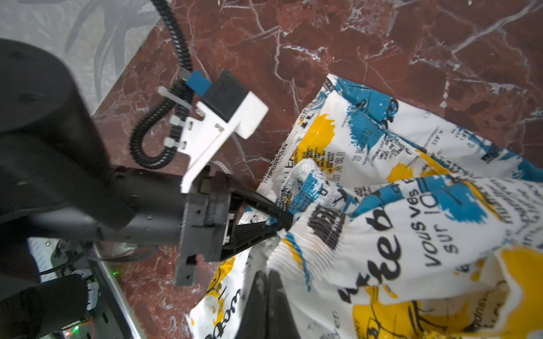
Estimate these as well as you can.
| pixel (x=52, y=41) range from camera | 0.335 m |
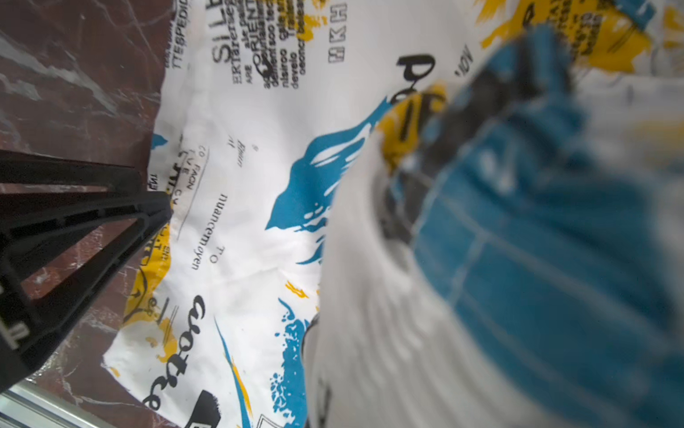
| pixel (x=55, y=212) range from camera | 0.103 m |
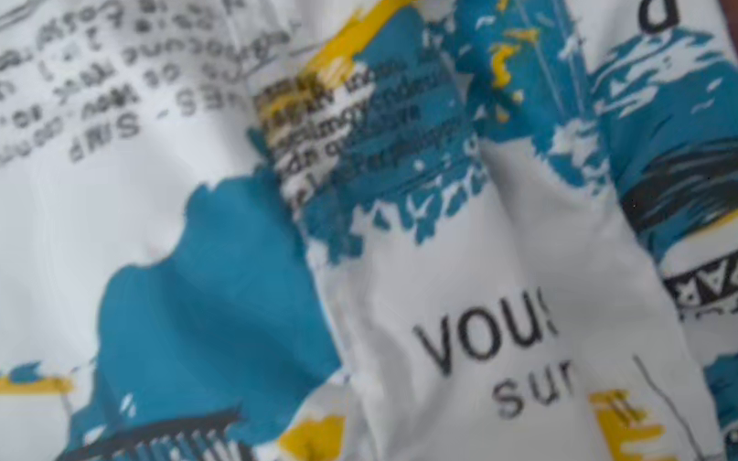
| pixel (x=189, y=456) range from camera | 0.115 m |
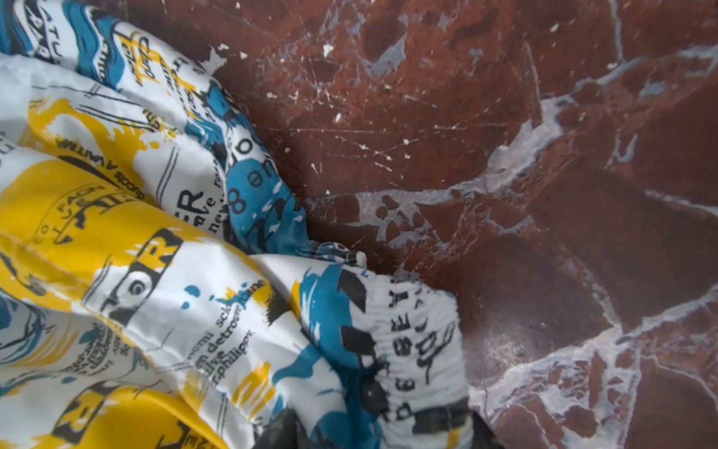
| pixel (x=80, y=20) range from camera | 0.140 m |
